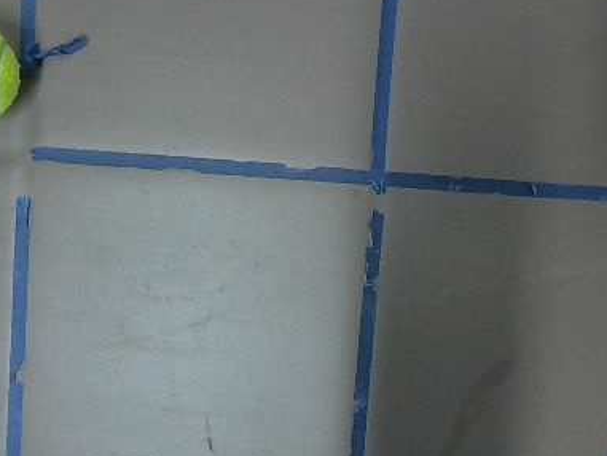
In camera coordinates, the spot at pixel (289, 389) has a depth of 51.4 cm.
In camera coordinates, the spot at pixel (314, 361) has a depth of 51.1 cm.
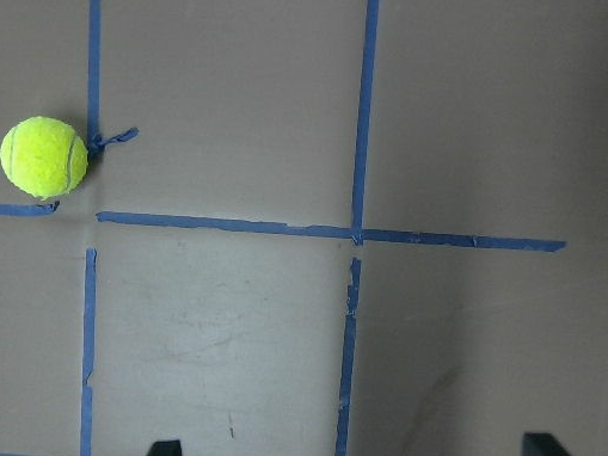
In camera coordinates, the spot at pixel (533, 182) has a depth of 48.3 cm.
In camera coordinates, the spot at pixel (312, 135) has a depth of 48.8 cm.
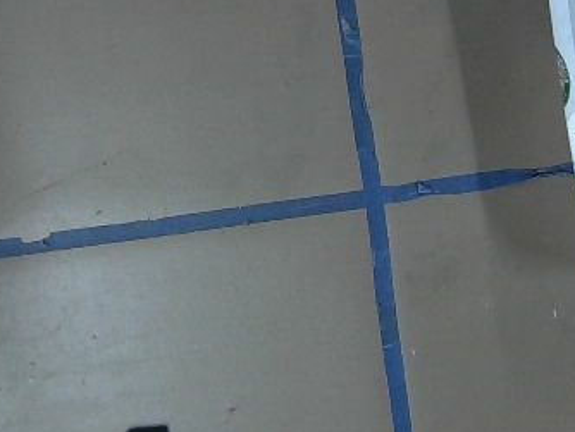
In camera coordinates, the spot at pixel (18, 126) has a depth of 42.7 cm.
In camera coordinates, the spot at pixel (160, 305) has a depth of 44.6 cm.
